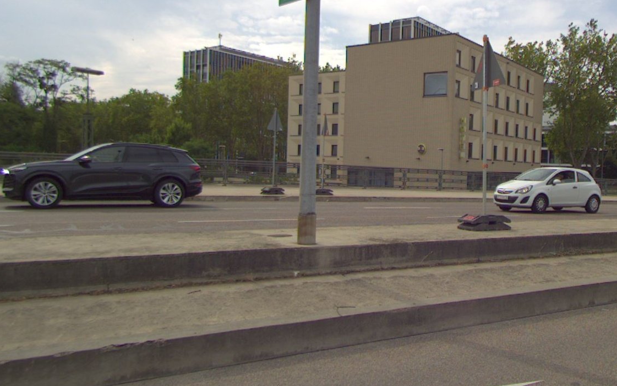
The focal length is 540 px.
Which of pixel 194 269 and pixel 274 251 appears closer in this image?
pixel 194 269

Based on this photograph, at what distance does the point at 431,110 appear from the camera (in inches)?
1981

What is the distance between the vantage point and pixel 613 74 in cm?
6462

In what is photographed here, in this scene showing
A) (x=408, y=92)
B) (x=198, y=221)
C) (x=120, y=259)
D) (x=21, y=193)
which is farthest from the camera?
(x=408, y=92)

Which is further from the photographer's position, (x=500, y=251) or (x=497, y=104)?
(x=497, y=104)

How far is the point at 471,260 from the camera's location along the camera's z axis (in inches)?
269

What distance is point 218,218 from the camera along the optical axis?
11.4 m

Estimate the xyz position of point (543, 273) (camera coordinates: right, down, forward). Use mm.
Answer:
(2880, 948, 6370)

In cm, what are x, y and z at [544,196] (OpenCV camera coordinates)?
(746, 13, 1637)

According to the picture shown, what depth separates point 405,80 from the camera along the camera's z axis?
171 feet

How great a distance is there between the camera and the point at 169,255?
5.61 m

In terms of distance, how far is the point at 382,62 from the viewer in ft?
177

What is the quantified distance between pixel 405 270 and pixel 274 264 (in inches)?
59.3

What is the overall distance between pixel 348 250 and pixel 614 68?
72.2m

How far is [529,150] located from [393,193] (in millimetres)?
51003

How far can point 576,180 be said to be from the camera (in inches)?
665

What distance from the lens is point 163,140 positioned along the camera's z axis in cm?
7373

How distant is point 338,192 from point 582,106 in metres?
58.5

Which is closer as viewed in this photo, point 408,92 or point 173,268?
point 173,268

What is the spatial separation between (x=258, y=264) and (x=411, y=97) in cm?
4791

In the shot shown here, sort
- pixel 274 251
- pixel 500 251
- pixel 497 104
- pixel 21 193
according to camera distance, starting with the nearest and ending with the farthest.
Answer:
pixel 274 251 → pixel 500 251 → pixel 21 193 → pixel 497 104

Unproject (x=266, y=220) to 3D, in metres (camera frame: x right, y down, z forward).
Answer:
(-0.82, 0.53, 11.20)

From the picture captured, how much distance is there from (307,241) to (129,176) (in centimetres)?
965
